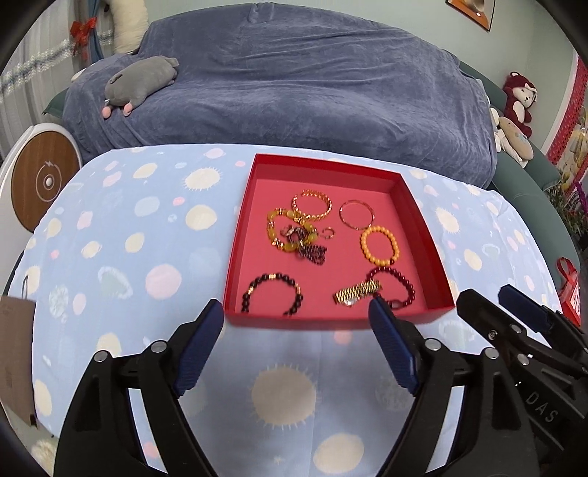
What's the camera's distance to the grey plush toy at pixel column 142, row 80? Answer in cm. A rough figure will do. approximately 65 cm
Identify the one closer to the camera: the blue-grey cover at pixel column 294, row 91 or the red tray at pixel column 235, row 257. the red tray
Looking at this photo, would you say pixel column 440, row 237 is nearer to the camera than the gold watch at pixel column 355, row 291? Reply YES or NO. NO
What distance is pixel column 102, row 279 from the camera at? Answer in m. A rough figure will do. approximately 0.21 m
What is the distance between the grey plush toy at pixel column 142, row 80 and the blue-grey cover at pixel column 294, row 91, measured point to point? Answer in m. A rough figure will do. approximately 0.71 m
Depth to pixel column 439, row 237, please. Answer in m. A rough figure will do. approximately 0.33 m
